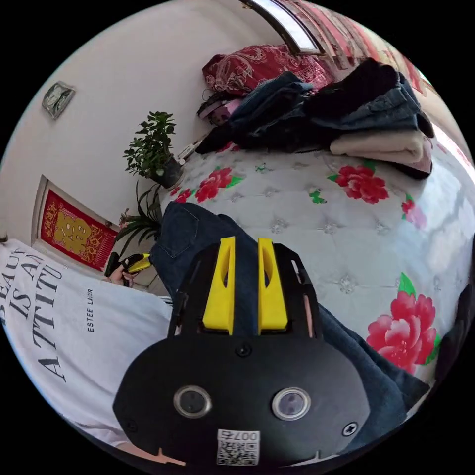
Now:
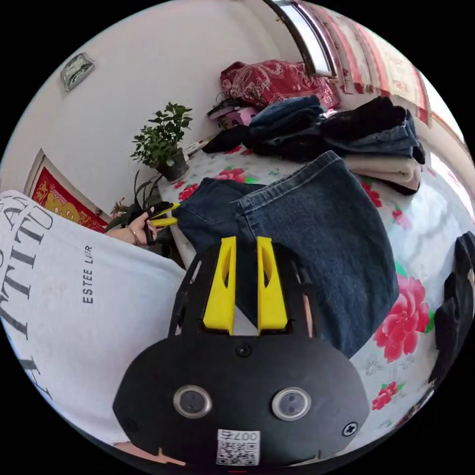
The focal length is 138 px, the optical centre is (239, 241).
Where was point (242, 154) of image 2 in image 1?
[231, 151]
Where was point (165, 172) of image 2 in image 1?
[160, 181]
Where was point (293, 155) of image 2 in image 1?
[279, 144]
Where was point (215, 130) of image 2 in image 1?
[208, 128]
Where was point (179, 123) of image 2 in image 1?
[164, 130]
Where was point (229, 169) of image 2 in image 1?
[218, 169]
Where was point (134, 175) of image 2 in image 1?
[135, 185]
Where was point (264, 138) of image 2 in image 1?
[247, 130]
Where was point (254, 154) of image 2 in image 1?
[242, 149]
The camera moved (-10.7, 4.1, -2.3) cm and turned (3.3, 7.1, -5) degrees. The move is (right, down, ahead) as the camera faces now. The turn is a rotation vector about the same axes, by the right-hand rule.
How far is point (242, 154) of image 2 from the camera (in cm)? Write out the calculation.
Match in image 1: (231, 151)
Lens distortion: too large to triangulate
Estimated depth ≈ 75.8 cm
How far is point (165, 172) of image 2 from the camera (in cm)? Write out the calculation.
Match in image 1: (160, 181)
Lens distortion: too large to triangulate
Estimated depth ≈ 76.3 cm
